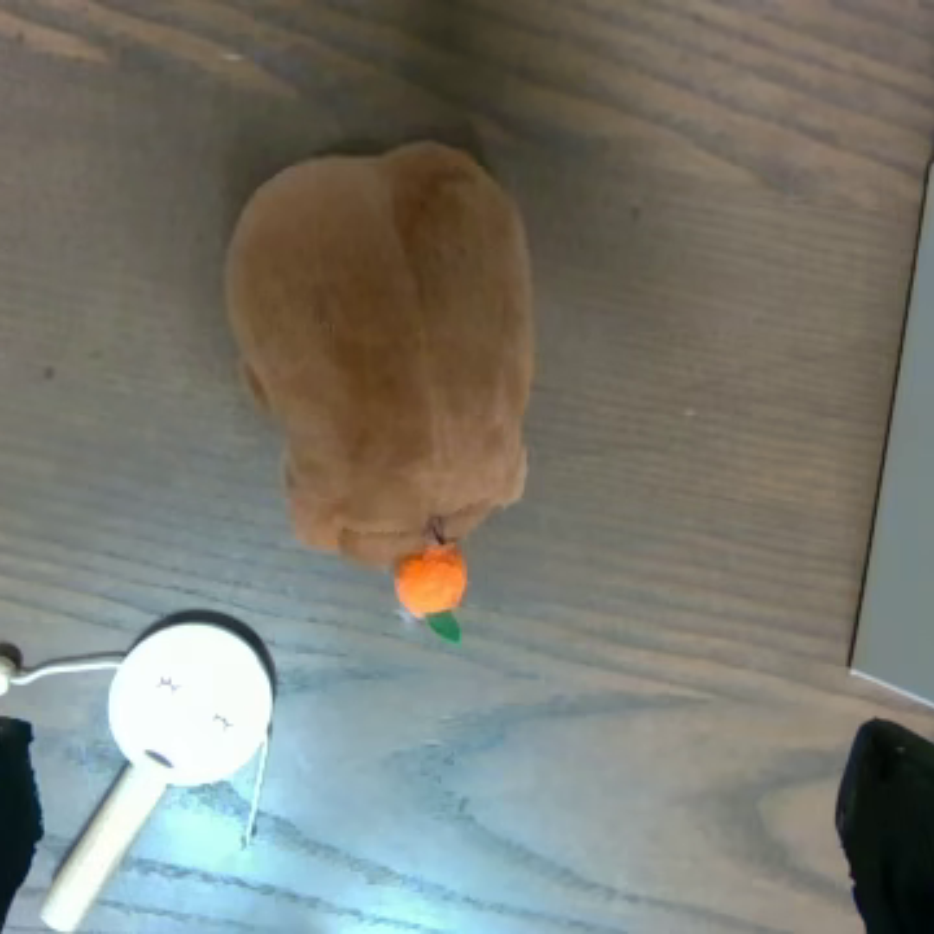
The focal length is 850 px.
- What lateral and vertical jog brings the TCP onto the line toward the brown plush toy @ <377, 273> (centimetres)? Use a full sentence.
- The gripper is lined up with the brown plush toy once it moves 1.1 cm left and 2.7 cm up.
- how far do I still have to push forward to be even with the small orange tuft @ <434, 569>
(Unit: centimetres) Use a full sentence.
- The forward distance from the fingertips along the gripper's pointing direction to the small orange tuft @ <434, 569> is 12.8 cm.
- Robot self-check: advance 30 cm in gripper direction; still short of the brown plush toy? Answer yes or no.
- No.
- is it lined up with the small orange tuft @ <434, 569> within 3 cm or not
Answer yes or no.
- No.
